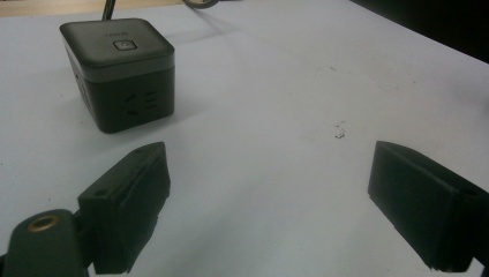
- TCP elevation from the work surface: 0.065 m
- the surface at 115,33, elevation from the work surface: 0.058 m
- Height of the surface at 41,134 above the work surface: 0.000 m
